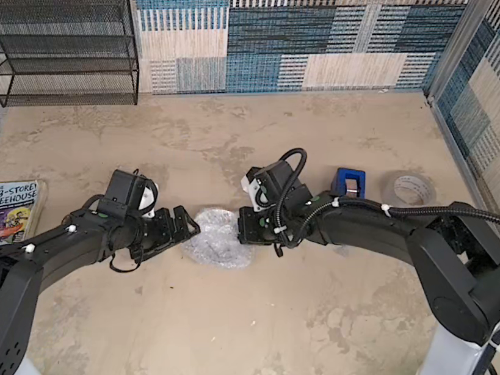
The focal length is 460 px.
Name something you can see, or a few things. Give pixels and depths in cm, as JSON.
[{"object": "blue tape dispenser", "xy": [340, 176], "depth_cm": 99.9}, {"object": "black wire shelf rack", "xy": [38, 35], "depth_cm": 112.1}]
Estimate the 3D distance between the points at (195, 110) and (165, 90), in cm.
10.9
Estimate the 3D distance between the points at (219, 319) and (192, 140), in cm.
44.0
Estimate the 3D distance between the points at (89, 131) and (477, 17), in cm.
95.5
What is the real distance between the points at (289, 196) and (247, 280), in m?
0.250
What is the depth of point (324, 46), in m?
1.171
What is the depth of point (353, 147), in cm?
112.6
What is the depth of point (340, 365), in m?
0.818
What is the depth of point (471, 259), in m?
0.554
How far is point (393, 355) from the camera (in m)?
0.827
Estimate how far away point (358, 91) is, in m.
1.273
